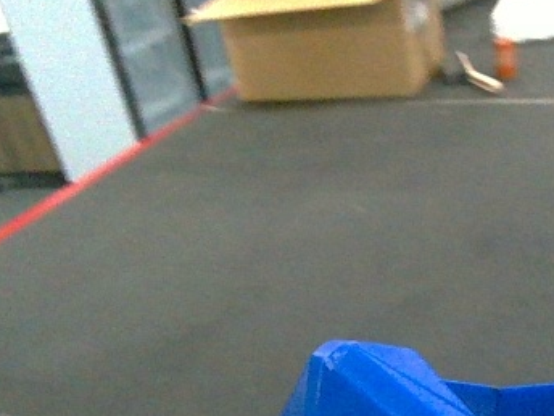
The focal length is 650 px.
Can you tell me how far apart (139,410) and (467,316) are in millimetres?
349

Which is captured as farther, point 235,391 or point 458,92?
point 458,92

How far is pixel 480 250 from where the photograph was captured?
78.3cm

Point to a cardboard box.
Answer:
[324,31]

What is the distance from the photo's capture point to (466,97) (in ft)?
4.46

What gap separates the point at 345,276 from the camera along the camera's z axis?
797 mm

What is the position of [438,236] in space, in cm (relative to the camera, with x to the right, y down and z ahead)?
(21.5, 3.7, 84.0)

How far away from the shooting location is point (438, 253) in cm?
80.0

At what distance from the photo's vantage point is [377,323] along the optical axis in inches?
27.19

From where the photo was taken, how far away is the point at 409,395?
0.230 feet

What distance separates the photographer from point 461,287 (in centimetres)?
72.0

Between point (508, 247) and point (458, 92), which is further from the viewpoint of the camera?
point (458, 92)

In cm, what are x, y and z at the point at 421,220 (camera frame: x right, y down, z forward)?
(20.2, 1.7, 88.9)

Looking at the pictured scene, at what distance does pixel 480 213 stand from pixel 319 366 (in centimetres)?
84.2

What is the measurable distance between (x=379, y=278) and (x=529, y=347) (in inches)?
8.70

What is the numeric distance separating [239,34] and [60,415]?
1.12 meters

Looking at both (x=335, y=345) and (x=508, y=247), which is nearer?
(x=335, y=345)

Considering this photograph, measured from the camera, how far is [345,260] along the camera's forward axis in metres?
0.83
